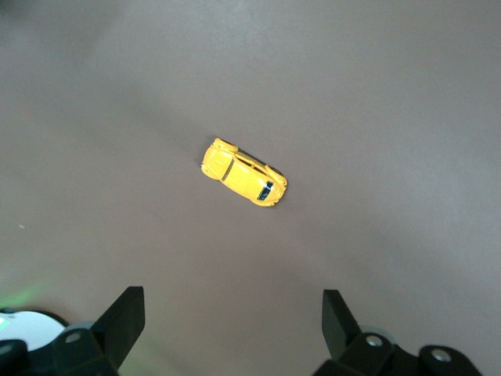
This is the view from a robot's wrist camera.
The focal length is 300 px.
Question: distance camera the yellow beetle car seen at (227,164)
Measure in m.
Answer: 0.357 metres

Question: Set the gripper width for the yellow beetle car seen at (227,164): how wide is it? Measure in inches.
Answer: 1.9 inches

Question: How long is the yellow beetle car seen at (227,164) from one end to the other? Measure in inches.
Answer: 4.2 inches

